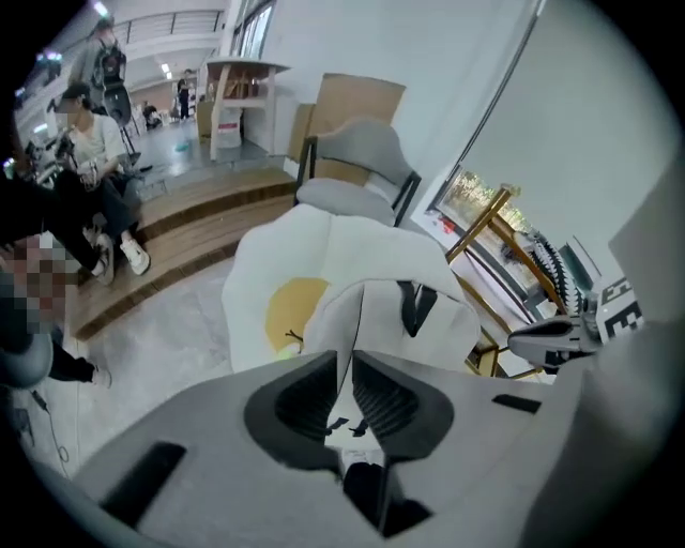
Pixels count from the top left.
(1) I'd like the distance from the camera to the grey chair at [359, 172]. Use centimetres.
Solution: 92.0 cm
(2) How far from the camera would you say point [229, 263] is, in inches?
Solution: 31.1 in
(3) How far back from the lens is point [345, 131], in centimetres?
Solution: 66.1 cm
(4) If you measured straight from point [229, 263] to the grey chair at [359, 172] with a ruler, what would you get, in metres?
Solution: 0.943 m
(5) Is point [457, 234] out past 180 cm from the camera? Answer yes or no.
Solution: No
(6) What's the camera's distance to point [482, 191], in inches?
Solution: 27.9 in
